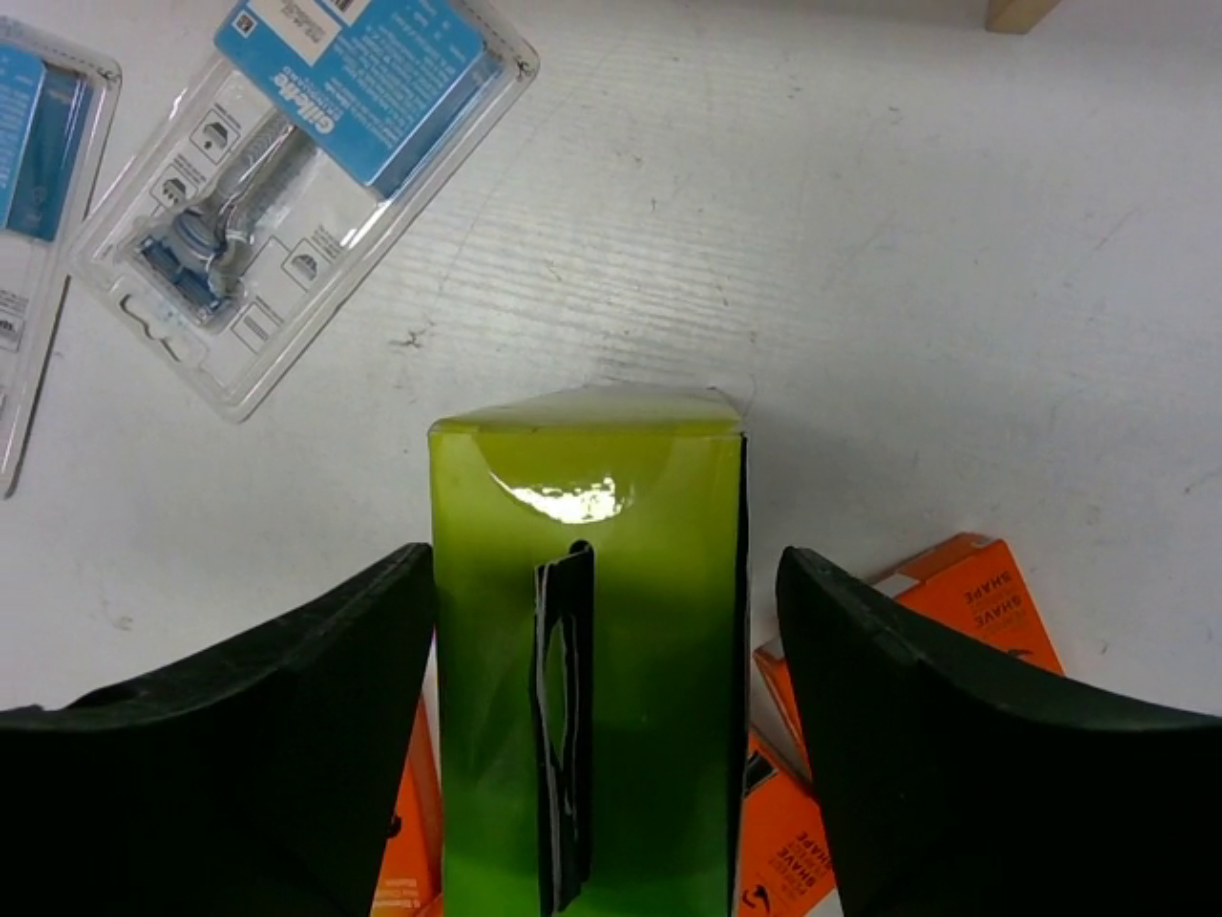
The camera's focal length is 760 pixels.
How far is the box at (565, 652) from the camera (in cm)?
12.9
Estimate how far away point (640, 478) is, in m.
0.119
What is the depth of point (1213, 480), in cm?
28.4
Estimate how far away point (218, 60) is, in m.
0.299
